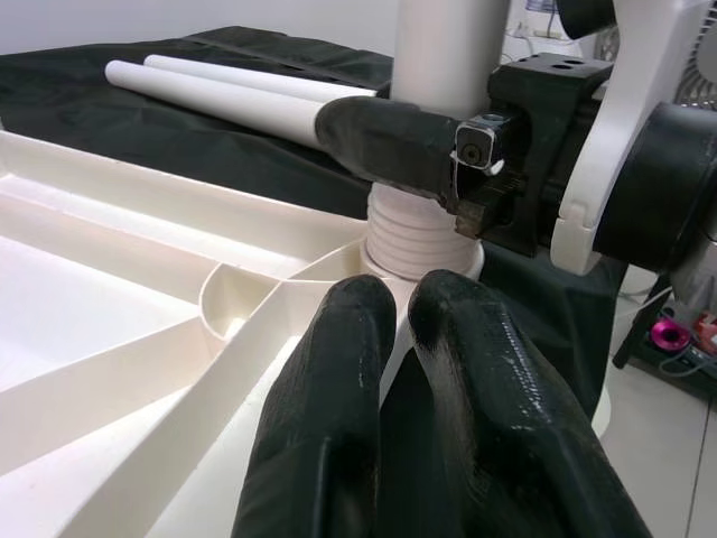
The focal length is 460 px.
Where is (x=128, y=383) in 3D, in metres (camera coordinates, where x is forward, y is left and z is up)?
(0.163, 0.086, -0.044)

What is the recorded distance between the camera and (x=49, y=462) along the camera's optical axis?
0.486ft

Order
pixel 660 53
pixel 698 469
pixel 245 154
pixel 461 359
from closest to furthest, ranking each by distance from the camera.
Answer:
pixel 461 359
pixel 660 53
pixel 245 154
pixel 698 469

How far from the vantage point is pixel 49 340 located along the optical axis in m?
0.19

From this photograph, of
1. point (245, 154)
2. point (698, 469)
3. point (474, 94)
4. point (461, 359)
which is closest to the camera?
point (461, 359)

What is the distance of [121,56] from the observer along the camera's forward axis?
47.4 centimetres

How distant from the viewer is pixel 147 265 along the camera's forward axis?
0.22 metres

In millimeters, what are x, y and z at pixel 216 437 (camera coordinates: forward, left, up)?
(160, 52, -62)

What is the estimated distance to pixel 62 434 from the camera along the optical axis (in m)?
0.15

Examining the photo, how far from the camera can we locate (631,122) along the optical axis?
0.358ft

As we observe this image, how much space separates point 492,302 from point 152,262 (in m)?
0.19

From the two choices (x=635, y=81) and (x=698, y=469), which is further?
(x=698, y=469)

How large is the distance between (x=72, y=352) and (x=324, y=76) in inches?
15.84

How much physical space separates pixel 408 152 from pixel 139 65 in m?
0.40

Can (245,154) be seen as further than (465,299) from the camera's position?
Yes

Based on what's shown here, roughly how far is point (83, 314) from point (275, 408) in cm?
18.6

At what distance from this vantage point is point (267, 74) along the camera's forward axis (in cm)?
40.2

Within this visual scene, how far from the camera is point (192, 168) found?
1.020 feet

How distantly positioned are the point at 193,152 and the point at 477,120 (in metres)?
0.26

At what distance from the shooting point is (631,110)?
0.356 feet

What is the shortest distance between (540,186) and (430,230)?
58mm

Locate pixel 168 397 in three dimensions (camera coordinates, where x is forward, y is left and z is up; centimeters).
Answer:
(17.4, 7.6, -5.2)

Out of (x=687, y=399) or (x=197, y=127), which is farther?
(x=687, y=399)
